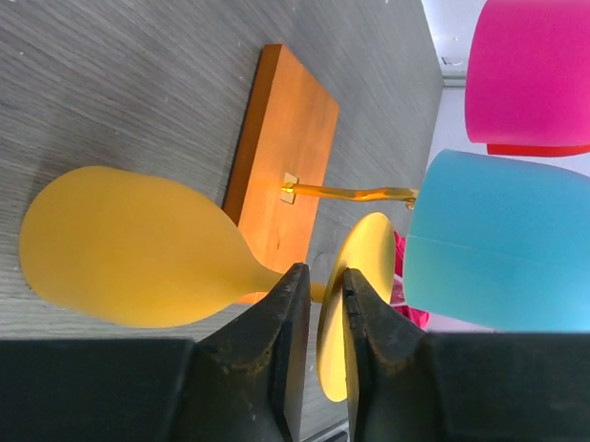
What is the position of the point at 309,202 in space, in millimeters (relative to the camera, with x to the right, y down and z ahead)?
(15, -18, 409)

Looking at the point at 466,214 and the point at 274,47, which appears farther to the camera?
the point at 274,47

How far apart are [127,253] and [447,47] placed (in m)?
0.825

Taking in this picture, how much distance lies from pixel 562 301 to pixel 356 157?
413 millimetres

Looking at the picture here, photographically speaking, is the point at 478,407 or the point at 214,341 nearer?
the point at 478,407

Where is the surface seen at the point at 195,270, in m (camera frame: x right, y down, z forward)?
(-0.043, 0.022, 0.185)

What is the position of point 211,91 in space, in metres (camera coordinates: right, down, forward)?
(-0.059, -0.094, 0.304)

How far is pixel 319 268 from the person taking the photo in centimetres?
49.9

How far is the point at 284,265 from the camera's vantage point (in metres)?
0.387

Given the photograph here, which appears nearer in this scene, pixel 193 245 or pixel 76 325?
pixel 193 245

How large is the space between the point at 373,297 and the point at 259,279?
0.300 feet

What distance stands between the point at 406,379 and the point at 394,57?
63.7 centimetres

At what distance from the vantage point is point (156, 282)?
0.600 feet

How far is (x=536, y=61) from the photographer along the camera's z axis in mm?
187

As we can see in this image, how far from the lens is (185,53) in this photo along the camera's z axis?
27.9cm

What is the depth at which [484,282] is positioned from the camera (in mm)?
154

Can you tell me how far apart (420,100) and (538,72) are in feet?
1.983

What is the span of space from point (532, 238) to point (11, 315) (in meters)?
0.239

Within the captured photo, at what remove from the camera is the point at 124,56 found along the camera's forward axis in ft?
0.794

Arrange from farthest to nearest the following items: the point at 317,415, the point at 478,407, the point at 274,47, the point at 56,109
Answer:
the point at 317,415 > the point at 274,47 > the point at 56,109 > the point at 478,407

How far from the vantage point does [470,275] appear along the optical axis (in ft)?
0.512

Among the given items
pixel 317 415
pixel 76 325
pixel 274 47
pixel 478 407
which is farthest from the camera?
pixel 317 415

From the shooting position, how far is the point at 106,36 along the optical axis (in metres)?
0.232
